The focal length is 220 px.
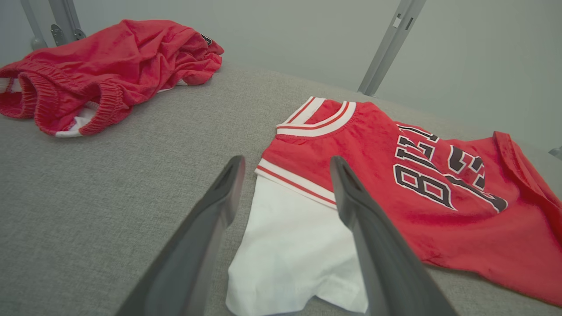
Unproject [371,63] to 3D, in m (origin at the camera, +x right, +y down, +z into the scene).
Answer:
(0.302, -0.291, 0.704)

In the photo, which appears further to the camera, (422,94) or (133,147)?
(422,94)

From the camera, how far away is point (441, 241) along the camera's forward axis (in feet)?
0.62

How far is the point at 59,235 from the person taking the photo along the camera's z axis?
0.14 metres

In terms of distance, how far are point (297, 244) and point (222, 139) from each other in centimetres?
13.2

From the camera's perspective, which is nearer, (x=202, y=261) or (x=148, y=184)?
(x=202, y=261)

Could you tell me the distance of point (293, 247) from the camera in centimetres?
16.5

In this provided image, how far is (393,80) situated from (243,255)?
787mm

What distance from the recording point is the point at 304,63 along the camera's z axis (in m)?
0.70

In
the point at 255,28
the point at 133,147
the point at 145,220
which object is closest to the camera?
the point at 145,220

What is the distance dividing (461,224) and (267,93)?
287mm

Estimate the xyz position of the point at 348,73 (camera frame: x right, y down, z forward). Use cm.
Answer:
(23.3, -26.6, 72.9)

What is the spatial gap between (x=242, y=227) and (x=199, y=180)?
0.06 metres

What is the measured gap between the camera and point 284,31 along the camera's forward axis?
0.64 metres

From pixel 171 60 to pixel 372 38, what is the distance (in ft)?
2.02

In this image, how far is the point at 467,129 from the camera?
400mm

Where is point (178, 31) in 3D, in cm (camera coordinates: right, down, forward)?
(-13.5, -15.8, 27.7)

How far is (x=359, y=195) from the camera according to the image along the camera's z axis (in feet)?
0.27

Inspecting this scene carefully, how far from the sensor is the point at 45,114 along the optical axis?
0.614ft

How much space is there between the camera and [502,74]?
71.5 centimetres

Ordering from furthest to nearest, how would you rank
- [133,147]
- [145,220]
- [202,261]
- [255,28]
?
[255,28] → [133,147] → [145,220] → [202,261]

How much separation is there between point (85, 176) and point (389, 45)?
78.5 cm

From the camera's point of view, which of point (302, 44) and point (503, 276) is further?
point (302, 44)
